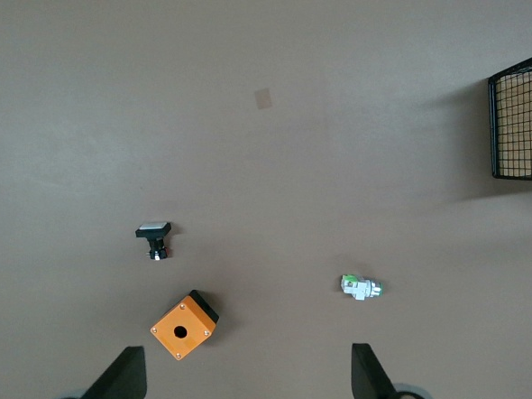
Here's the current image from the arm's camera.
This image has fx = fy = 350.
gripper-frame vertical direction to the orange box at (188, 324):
down
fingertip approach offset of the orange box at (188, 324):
38.5 cm
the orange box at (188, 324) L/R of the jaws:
left
